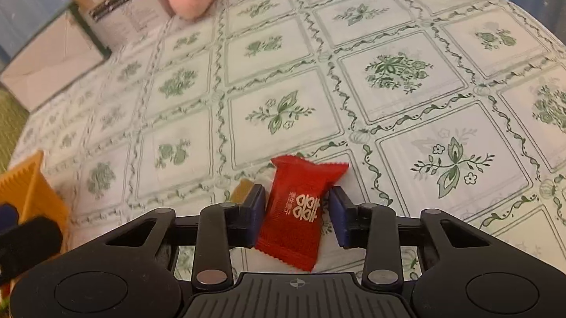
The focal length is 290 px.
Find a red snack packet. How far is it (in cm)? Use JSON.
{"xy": [296, 206], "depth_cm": 13.9}
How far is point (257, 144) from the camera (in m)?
0.218
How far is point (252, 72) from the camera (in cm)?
26.8
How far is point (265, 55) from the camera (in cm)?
27.7
